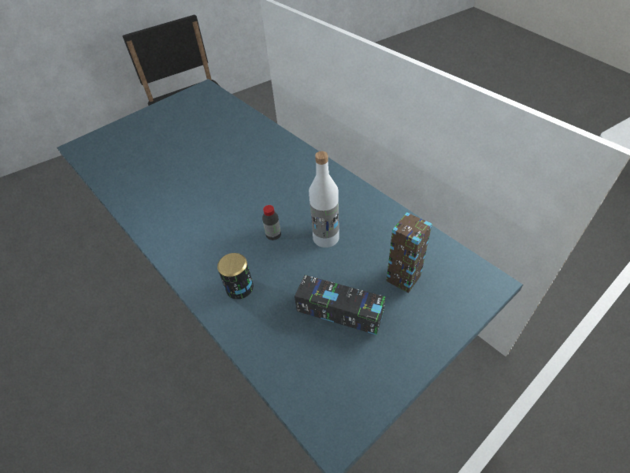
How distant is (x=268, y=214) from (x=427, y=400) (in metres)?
1.14

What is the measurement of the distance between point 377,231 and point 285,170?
405 millimetres

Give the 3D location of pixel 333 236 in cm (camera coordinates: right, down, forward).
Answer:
(5.2, -0.1, 121.3)

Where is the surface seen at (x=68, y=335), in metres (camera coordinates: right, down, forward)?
(-1.197, 0.481, 2.112)

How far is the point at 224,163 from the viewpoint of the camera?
1.51 meters

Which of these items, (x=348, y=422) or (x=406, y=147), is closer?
(x=348, y=422)

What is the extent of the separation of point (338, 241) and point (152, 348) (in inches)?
49.45

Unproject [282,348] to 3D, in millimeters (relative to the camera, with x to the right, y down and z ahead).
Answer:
(-78, 269, 1041)

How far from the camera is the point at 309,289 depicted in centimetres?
106.2

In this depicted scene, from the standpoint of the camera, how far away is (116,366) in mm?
1990

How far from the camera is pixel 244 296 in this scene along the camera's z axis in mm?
1132

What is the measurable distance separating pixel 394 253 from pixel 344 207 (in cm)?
33.2

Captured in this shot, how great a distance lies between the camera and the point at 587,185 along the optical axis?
120.3cm

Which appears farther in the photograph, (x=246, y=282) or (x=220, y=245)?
(x=220, y=245)

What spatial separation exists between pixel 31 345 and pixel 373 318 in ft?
6.17

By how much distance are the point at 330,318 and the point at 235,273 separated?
0.848 ft

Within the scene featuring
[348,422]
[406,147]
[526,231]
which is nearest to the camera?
[348,422]

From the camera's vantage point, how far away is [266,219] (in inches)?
47.64

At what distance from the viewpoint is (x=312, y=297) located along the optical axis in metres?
1.05

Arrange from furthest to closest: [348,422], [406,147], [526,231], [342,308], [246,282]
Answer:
[406,147] → [526,231] → [246,282] → [342,308] → [348,422]

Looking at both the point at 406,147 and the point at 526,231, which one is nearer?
the point at 526,231

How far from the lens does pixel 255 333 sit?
107.1 centimetres

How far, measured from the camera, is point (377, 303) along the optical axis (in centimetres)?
102.7
